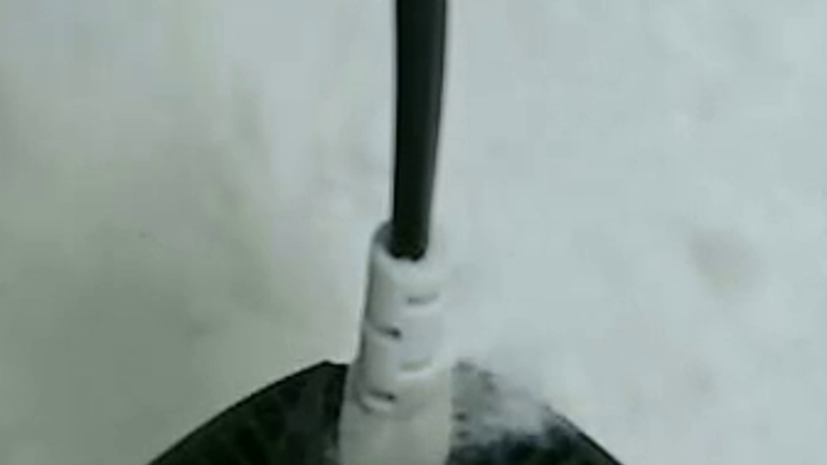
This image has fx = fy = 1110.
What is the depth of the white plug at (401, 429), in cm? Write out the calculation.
Real size ≈ 1.2 cm
Opposite edges: (338, 429), (451, 429)
Size in the image = 451 − 338 = 113 px
Distance from the camera = focal length × real size ÷ size in the image = 1110 × 1.2 ÷ 113 = 11.8 cm
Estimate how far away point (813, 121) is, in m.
0.168
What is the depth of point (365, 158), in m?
0.169
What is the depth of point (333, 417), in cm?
12.6
